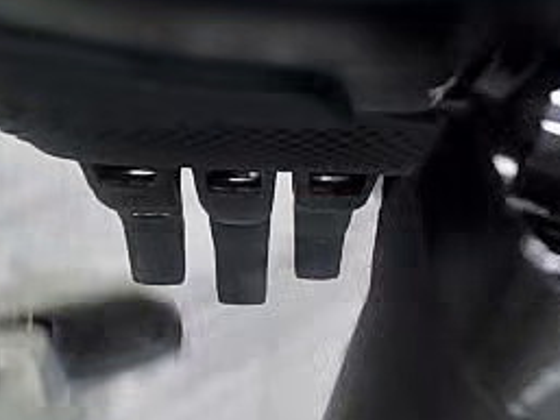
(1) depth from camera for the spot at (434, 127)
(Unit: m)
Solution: 0.069m
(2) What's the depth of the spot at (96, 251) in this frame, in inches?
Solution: 22.2in
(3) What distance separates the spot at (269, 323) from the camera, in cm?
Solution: 60.1cm
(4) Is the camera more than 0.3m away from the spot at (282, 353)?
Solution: yes
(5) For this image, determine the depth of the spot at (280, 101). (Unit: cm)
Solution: 6.9cm
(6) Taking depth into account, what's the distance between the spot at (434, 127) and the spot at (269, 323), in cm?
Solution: 54.4cm
